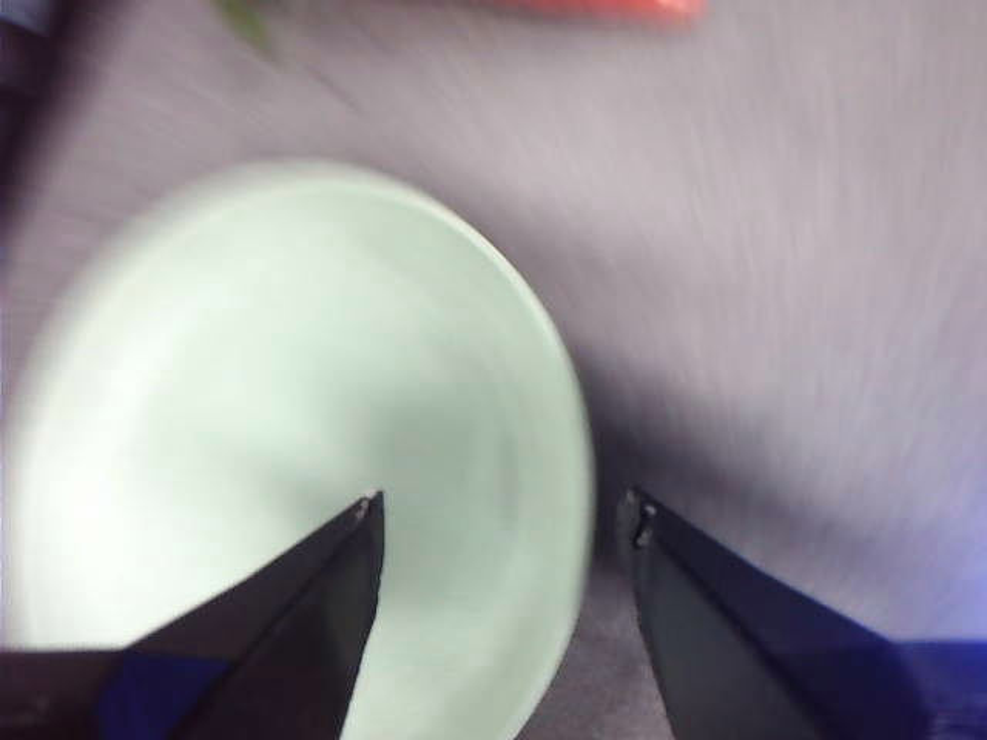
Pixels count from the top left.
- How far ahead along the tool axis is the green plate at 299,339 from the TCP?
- I'd say 107 mm.
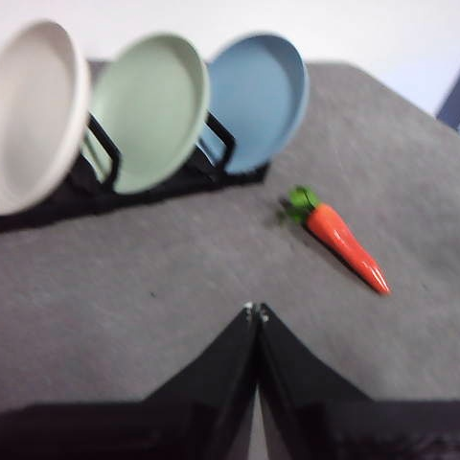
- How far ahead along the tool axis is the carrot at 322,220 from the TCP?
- I'd say 417 mm.
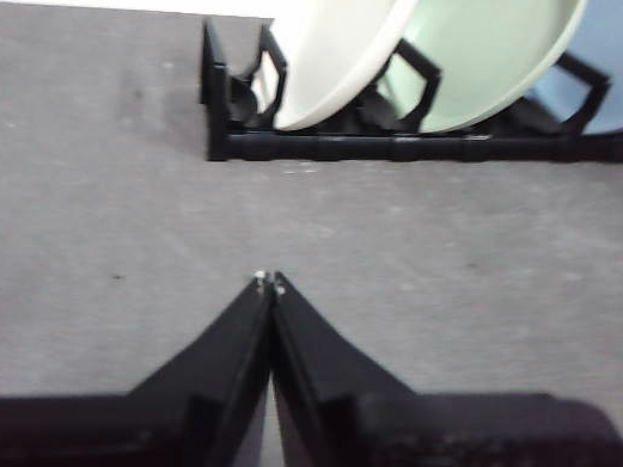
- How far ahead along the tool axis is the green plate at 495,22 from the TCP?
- I'd say 383 mm.
